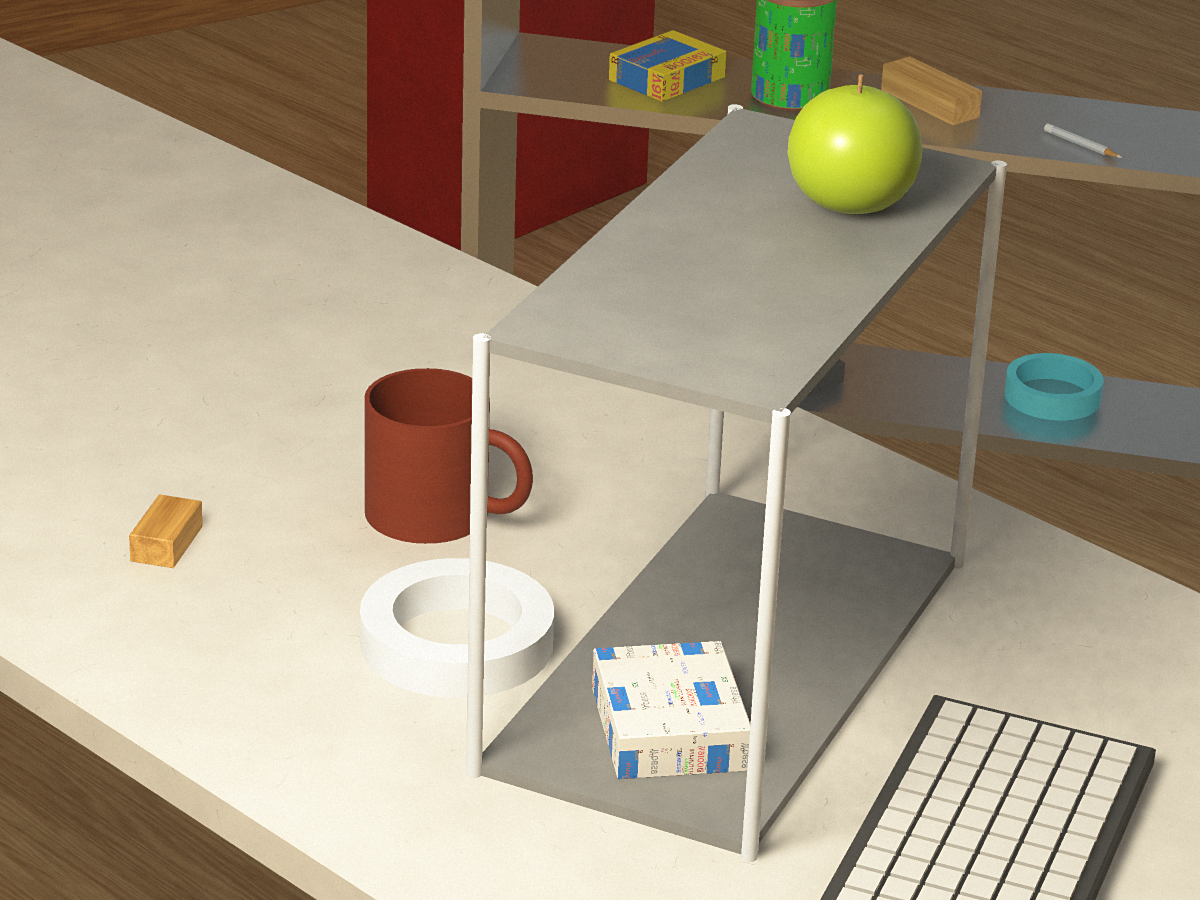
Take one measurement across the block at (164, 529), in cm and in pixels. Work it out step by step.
Physical span ≈ 3.3 cm
Opposite edges: (144, 515), (188, 546)
Apparent span = √((188 - 144)² + (546 - 515)²) = 54 px
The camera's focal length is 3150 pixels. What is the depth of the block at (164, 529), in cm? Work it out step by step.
Distance from the camera = focal length · physical span / apparent span = 3150 · 3.3 / 54 = 192.5 cm
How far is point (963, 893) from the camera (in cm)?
164.5
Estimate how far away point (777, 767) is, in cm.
175.2
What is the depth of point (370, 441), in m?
1.948
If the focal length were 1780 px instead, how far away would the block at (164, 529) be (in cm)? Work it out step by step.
Distance from the camera = focal length · physical span / apparent span = 1780 · 3.3 / 54 = 108.8 cm
